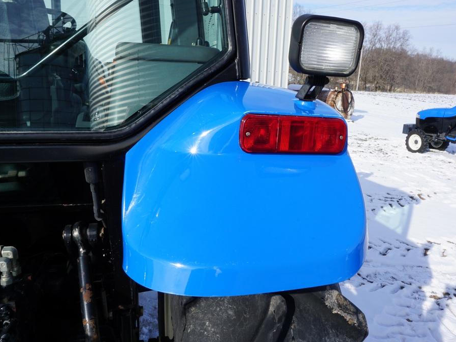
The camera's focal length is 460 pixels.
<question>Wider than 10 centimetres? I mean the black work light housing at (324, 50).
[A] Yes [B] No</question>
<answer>[A] Yes</answer>
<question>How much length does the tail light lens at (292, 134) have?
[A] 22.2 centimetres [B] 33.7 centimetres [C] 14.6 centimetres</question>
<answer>[A] 22.2 centimetres</answer>
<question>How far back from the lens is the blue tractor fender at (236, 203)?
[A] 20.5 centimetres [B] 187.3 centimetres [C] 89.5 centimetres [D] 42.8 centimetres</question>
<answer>[C] 89.5 centimetres</answer>
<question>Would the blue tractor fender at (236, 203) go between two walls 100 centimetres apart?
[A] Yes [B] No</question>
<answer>[A] Yes</answer>
